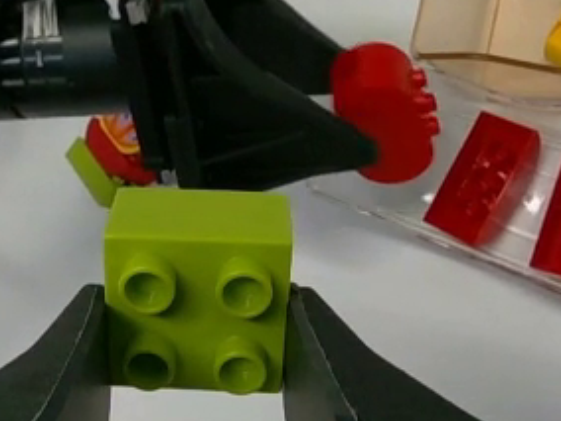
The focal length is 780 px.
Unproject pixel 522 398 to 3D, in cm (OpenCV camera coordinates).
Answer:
(11.3, 8.8, 37.8)

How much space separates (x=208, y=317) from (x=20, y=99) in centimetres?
22.2

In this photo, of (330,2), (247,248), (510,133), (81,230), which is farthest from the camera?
(81,230)

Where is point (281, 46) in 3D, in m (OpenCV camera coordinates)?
(0.000, -0.077, 0.363)

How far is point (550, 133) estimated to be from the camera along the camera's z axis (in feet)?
1.28

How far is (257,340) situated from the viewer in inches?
5.31

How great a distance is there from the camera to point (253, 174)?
34.1 centimetres

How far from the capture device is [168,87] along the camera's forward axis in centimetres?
30.8

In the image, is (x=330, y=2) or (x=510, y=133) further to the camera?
(x=330, y=2)

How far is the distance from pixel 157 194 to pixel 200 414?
1.203 feet

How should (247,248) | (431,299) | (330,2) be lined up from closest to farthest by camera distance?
(247,248) → (431,299) → (330,2)

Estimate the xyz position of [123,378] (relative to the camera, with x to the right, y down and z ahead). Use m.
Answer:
(-0.028, 0.030, 0.137)

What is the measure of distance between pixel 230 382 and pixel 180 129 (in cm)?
18.4

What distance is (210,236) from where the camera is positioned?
0.421ft

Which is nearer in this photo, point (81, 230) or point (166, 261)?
point (166, 261)

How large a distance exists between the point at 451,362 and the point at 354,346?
0.31m

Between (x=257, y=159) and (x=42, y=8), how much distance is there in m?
0.11

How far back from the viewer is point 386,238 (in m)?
0.44

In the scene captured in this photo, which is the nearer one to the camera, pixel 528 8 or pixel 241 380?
pixel 241 380

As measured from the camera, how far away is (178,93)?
0.30 m

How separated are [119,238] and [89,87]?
0.671 feet

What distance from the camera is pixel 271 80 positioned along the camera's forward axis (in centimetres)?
31.3

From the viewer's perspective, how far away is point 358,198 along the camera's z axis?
454 mm
